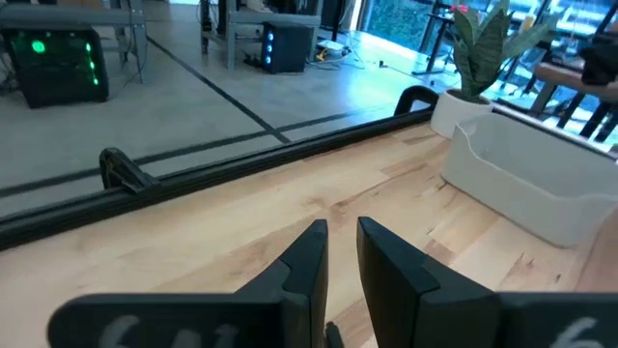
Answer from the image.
Operator: Depth of point [74, 174] from the viewer? Tell me briefly.
Robot: Close to 1.55 m.
Operator: Now determine: point [572, 212] or point [107, 329], which is farther from the camera? Tell me briefly.
Robot: Looks like point [572, 212].
Operator: How far does point [263, 127] lie from the point of view of this shot? Tell me briefly.
Robot: 2.31 m.
